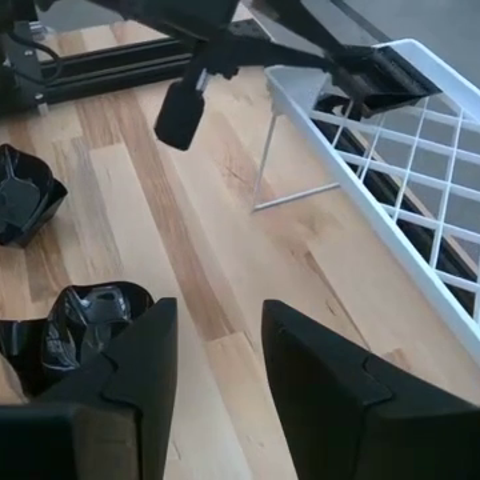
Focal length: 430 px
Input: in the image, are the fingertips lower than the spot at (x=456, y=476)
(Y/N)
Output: N
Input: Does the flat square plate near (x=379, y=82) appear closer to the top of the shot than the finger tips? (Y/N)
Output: Y
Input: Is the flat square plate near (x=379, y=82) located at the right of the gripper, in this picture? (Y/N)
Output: Y
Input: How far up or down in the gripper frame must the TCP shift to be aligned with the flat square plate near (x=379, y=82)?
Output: 5.5 centimetres up
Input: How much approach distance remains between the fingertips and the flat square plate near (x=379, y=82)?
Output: 23.7 centimetres
